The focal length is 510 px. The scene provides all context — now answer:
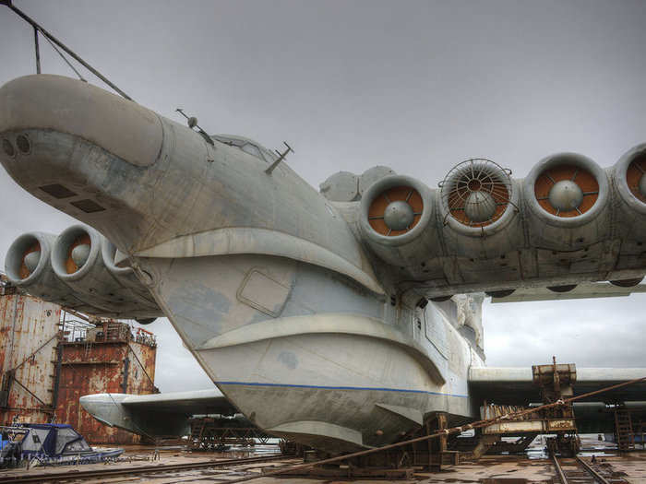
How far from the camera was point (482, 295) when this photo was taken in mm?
24641

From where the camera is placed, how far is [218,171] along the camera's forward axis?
25.9ft

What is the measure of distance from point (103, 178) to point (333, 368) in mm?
4812

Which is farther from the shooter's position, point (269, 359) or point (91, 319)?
point (91, 319)

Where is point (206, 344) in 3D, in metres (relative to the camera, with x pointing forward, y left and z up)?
(7.83, 1.80, -1.58)

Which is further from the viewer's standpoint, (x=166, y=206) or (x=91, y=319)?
(x=91, y=319)

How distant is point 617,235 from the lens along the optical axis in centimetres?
891

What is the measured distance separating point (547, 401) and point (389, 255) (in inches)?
302

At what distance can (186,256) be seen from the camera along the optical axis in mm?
7676

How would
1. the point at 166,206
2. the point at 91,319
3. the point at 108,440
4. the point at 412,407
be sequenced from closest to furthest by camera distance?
the point at 166,206 < the point at 412,407 < the point at 108,440 < the point at 91,319

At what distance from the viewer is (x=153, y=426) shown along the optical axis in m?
20.8

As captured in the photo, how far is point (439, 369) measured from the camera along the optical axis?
41.3 feet

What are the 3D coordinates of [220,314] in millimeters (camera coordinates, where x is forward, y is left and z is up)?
(8008, 1619, -1147)

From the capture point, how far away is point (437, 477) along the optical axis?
10688 millimetres

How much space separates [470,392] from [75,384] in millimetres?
20883

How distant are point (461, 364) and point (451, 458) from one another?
4820 millimetres

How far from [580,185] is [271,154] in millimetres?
5466

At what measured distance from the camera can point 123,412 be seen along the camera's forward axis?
1906 centimetres

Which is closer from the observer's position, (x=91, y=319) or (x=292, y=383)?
(x=292, y=383)

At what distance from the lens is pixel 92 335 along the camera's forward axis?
1134 inches

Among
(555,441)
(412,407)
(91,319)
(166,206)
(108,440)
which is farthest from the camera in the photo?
(91,319)

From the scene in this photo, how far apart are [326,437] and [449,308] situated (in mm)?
11378

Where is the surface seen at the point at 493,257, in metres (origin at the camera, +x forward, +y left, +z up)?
(9.55, -3.20, -0.29)
